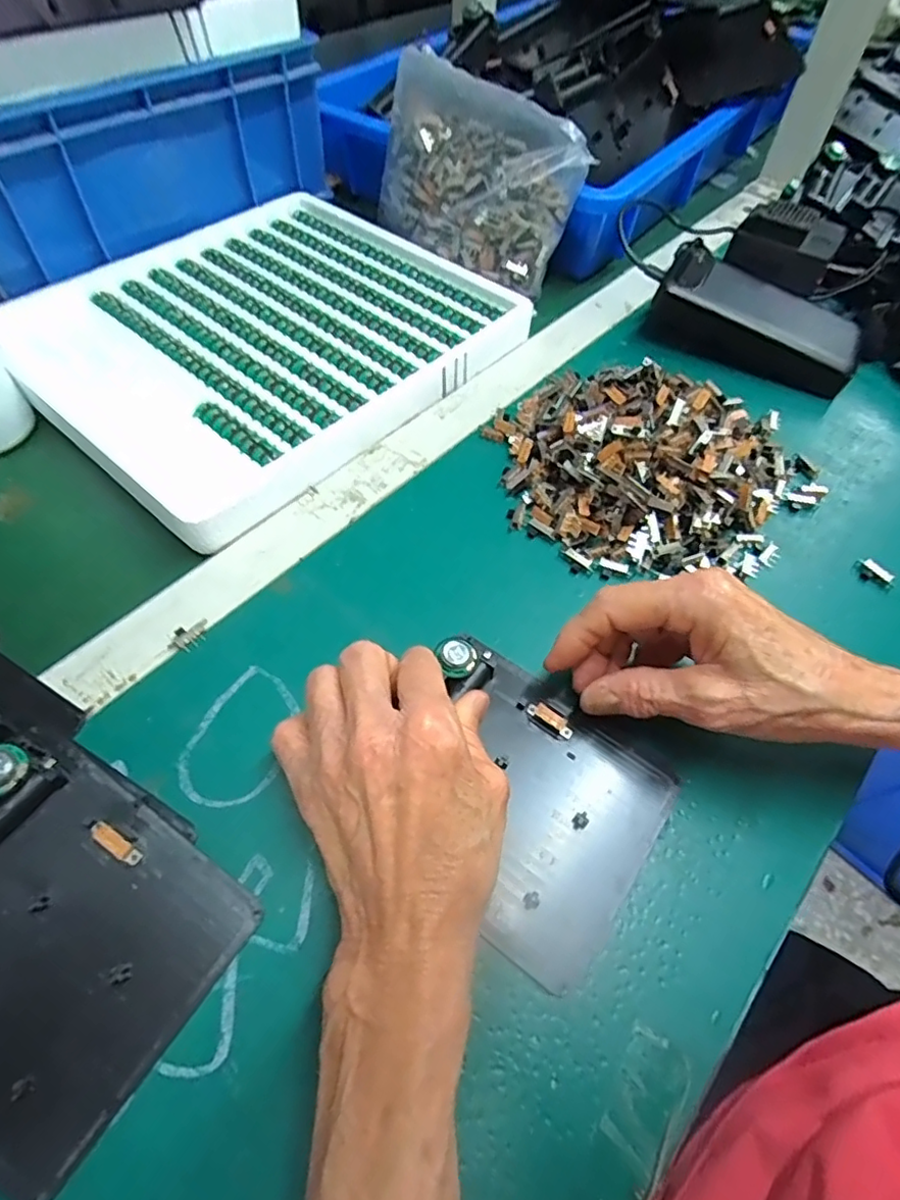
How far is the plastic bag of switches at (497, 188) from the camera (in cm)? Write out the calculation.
Edge pixels: (392, 96), (583, 185)
Physical size ≈ 17.3 cm
Apparent size = √((583 - 392)² + (185 - 96)²) = 211 px
Focal length ≈ 600 px
Depth = focal length · physical size / apparent size = 600 · 17.3 / 211 = 49.2 cm
